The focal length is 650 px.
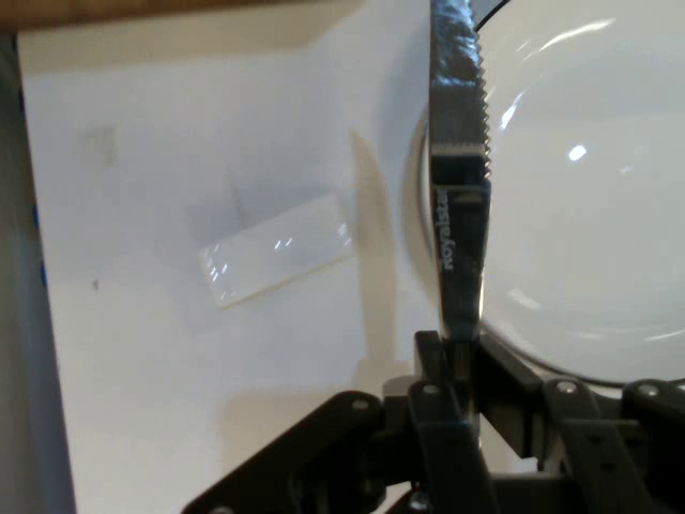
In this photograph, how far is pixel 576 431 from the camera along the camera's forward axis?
11.2cm

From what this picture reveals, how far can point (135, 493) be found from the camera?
1.076 feet

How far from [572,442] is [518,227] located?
0.678 ft

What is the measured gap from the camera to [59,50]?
33.4 cm

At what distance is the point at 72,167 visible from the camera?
0.333m

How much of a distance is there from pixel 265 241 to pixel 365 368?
0.259ft

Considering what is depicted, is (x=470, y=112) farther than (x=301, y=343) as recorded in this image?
No

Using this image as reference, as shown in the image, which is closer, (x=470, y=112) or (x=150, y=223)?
(x=470, y=112)

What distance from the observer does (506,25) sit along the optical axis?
29.5cm

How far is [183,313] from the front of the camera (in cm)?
32.6

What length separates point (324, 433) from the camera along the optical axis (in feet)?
0.405

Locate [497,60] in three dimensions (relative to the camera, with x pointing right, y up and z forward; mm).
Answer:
(71, 90, 299)

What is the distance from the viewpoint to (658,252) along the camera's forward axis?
0.298 m

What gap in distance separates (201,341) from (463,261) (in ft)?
0.623

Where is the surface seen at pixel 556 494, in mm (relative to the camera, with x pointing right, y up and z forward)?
(34, -38, 104)

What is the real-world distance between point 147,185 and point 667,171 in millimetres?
248

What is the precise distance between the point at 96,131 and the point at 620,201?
257mm

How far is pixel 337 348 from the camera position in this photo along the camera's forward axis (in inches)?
12.46

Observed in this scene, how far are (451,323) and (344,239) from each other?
143 mm

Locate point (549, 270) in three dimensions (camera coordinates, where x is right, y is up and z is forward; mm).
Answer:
(96, -7, 304)

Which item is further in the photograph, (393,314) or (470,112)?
(393,314)
